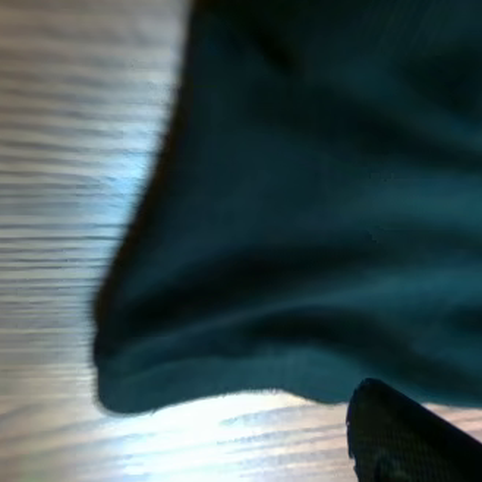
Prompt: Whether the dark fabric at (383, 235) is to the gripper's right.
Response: yes

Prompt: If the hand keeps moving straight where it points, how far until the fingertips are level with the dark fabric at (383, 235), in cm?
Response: roughly 4.1 centimeters

